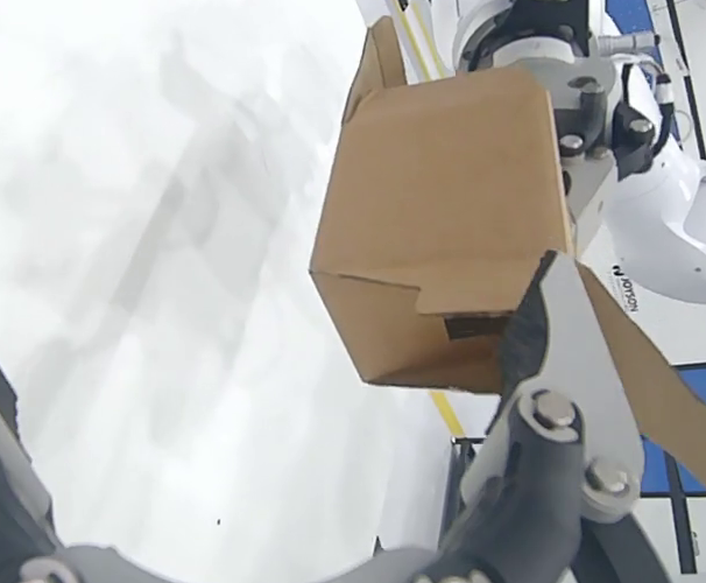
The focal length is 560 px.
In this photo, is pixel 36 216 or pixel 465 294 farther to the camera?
pixel 36 216

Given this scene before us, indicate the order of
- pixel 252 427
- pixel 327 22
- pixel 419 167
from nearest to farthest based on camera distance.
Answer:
pixel 419 167
pixel 252 427
pixel 327 22

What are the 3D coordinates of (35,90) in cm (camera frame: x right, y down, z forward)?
(-14.5, -9.2, 22.9)

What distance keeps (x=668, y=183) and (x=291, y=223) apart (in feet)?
0.939

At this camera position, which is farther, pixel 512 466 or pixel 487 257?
pixel 487 257

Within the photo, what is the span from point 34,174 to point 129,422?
12.5 cm

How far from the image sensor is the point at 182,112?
1.066 feet

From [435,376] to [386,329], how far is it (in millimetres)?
30

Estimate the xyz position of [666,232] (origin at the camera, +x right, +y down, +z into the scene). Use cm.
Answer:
(24.2, -4.7, 46.9)

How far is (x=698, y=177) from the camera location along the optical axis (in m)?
0.480

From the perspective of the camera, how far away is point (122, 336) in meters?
0.263

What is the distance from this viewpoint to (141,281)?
27.9 cm

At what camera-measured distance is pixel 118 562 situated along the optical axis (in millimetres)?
61

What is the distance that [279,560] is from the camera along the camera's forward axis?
0.360 m

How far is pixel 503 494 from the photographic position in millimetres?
81

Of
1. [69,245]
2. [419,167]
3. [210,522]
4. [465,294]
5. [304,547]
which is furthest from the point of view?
[304,547]

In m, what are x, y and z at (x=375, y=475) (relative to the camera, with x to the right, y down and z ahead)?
(0.018, 0.157, 0.507)

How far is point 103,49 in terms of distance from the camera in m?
0.269

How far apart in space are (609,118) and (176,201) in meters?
0.221

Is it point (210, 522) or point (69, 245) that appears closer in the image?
point (69, 245)

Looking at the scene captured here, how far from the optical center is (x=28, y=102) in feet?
0.738

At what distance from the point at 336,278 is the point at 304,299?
24.7cm

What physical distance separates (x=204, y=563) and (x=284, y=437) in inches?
4.04
